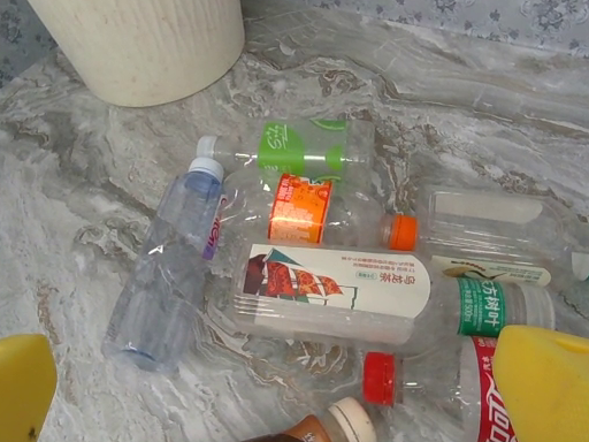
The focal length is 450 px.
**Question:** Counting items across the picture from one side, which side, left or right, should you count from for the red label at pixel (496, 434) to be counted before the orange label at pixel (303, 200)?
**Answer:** Right.

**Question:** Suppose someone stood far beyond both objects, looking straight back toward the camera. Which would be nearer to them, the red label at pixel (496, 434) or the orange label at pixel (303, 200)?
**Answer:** The orange label.

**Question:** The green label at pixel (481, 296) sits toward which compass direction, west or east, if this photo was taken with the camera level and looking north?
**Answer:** East.

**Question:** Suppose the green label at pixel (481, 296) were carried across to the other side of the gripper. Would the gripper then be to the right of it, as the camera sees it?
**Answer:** Yes.

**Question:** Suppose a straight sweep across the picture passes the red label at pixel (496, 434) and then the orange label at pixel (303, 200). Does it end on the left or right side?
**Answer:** Left.

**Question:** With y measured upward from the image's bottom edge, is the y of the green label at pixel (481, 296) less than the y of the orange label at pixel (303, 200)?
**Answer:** Yes.

